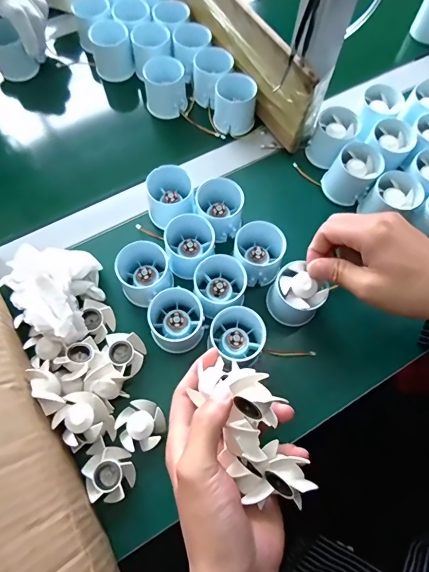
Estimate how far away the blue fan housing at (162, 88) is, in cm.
47.9
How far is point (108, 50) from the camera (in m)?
0.481
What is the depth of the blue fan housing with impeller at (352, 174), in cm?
42.9
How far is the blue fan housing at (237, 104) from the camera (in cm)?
47.1
